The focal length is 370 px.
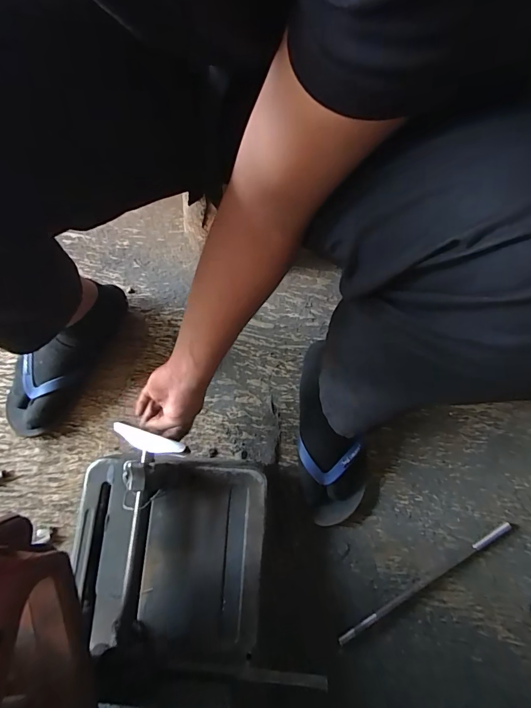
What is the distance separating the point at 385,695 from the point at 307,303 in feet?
1.90

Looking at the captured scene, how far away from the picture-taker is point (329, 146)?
8.72 inches

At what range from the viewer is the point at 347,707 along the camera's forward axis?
19.36 inches

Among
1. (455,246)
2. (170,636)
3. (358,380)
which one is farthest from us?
(170,636)

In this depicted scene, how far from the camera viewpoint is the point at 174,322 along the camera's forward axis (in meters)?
0.65

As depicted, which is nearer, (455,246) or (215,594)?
(455,246)

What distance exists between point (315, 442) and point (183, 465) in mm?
191

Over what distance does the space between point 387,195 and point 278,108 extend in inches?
3.33

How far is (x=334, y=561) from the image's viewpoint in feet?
1.81

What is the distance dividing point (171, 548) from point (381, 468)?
0.33m

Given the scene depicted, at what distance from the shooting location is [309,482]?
554 mm

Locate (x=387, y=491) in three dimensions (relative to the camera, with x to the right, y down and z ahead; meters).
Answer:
(0.191, 0.215, 0.584)

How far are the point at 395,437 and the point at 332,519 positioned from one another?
0.540 feet

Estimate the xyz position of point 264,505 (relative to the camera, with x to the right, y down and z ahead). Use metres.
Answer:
(-0.001, 0.207, 0.511)

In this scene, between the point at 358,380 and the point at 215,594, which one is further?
the point at 215,594

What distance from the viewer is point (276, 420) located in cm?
61.0

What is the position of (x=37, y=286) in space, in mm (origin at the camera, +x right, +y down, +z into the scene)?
(-267, -79, 437)

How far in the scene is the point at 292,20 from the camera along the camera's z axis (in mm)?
184

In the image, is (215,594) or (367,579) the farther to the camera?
(367,579)

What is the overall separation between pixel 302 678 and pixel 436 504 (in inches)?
11.81

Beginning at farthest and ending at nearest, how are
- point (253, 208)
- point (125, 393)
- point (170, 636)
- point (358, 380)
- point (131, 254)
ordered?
point (131, 254)
point (125, 393)
point (170, 636)
point (358, 380)
point (253, 208)

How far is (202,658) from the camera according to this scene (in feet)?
1.53

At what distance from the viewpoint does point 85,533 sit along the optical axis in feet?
1.62
